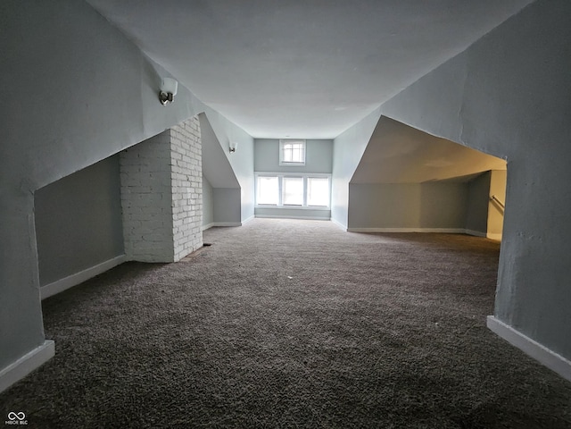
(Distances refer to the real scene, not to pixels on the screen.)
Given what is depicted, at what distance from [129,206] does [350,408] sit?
3.25m

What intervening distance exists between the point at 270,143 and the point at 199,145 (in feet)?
13.1

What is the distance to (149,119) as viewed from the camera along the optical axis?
2.54 meters

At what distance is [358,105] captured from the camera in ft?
13.0

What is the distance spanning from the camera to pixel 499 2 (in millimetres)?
1571

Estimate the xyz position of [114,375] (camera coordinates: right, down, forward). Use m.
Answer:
(-0.89, 0.84, 1.35)

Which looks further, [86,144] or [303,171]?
[303,171]

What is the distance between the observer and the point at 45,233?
229 cm

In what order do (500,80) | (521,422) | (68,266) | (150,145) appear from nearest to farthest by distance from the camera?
(521,422) < (500,80) < (68,266) < (150,145)

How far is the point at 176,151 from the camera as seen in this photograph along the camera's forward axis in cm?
336

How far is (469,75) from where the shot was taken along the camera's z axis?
2.07 m

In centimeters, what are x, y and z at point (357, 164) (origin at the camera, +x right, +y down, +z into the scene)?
(147, -101, 532)

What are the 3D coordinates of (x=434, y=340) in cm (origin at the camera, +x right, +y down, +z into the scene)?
(99, 83, 172)

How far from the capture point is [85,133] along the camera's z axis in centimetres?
173

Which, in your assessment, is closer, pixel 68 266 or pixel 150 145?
pixel 68 266

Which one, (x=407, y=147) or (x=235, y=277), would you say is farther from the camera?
(x=407, y=147)

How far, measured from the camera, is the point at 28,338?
1373 mm

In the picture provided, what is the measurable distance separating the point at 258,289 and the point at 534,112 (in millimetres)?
2381

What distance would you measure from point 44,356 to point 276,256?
256cm

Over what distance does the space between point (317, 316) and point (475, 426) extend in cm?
108

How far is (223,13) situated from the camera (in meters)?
1.77

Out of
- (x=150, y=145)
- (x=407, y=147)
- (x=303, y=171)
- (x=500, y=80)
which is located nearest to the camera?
(x=500, y=80)

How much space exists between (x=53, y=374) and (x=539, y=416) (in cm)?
233
